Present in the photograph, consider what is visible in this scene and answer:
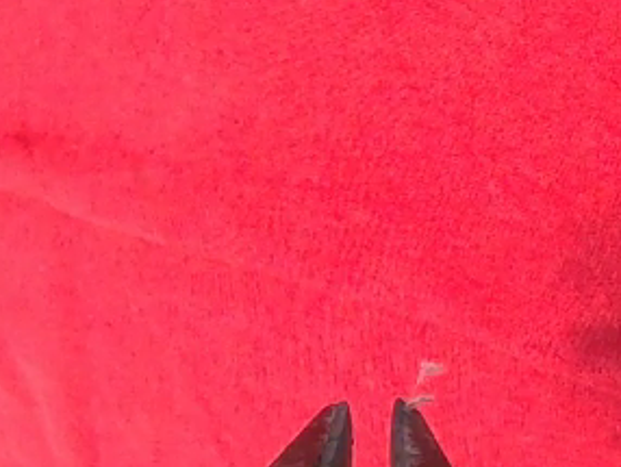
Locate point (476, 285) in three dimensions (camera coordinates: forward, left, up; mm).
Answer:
(178, -35, -11)

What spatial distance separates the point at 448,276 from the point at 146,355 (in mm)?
104

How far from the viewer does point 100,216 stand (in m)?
0.241

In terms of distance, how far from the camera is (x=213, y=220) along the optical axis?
0.216 meters

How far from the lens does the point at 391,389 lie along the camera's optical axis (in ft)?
0.653

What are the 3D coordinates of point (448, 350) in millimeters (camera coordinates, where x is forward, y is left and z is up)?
(186, -31, -26)

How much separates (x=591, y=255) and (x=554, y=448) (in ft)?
0.149

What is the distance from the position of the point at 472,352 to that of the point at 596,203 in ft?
0.147

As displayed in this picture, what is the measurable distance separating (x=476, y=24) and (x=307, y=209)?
5.9 cm

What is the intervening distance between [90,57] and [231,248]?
0.060 meters

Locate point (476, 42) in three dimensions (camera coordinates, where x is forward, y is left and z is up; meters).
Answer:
(0.163, -0.032, 0.036)

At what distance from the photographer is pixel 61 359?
0.272 m

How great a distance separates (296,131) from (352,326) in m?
0.047

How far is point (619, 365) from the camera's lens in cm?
16.3

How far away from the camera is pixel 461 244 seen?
177mm

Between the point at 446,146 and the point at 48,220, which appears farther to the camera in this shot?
the point at 48,220

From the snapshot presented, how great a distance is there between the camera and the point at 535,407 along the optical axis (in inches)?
6.99

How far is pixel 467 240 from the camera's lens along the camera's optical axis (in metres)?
0.176

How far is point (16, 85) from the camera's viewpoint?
245 mm

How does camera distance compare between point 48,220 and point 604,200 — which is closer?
point 604,200
